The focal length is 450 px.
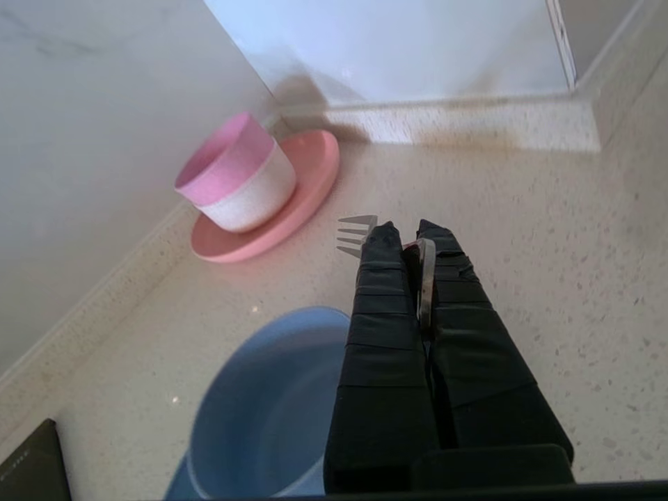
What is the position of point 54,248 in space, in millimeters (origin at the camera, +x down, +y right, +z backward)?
(-2, -305, -523)

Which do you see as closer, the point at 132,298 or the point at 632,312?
the point at 632,312

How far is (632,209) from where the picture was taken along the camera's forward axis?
0.263 m

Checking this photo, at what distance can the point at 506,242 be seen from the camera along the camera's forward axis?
0.302 metres

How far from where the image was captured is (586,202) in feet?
0.940

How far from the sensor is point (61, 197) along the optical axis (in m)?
0.524

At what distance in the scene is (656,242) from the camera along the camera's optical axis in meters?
0.239

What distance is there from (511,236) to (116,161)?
455mm

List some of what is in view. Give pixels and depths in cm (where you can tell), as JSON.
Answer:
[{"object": "blue plate", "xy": [177, 481]}, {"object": "blue bowl", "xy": [266, 403]}, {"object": "fork", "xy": [357, 235]}, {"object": "pink cup", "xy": [237, 173], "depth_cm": 43.7}, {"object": "speckled desk", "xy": [627, 278], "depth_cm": 23.6}, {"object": "pink saucer", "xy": [306, 181]}]

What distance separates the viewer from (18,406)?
495mm

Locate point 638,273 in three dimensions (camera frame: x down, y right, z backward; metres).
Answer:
(0.012, 0.166, -0.234)

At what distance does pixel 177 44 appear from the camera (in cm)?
57.3

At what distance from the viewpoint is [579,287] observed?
0.821ft

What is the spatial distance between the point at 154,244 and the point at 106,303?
83 mm

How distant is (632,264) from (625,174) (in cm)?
7.7

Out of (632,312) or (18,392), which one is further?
(18,392)

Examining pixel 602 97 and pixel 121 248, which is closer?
pixel 602 97

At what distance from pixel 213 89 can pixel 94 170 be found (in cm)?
17.6
